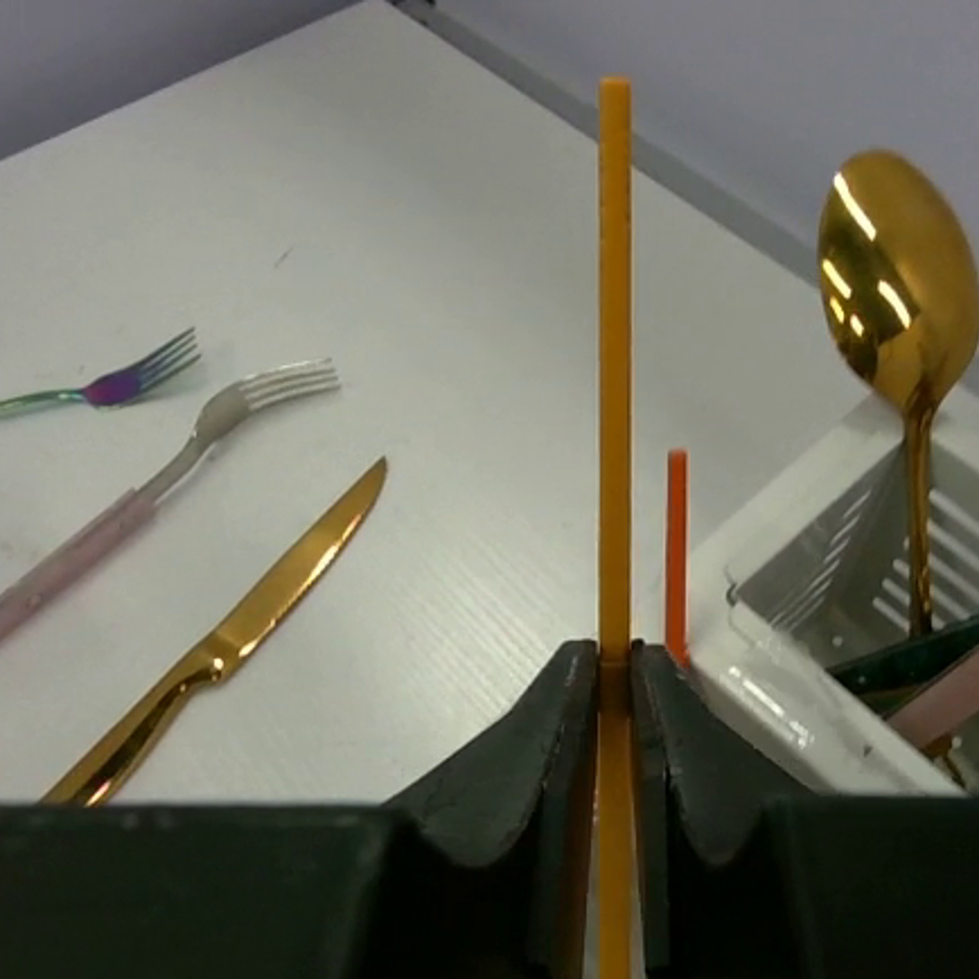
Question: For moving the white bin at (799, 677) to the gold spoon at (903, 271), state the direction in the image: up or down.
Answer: up

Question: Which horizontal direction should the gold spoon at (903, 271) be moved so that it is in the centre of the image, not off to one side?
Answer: left

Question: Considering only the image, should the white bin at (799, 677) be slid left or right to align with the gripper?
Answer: left

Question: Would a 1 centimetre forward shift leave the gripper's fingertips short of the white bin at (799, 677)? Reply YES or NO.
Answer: YES

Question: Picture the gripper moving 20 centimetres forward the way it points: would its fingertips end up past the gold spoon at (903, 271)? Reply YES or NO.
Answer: YES

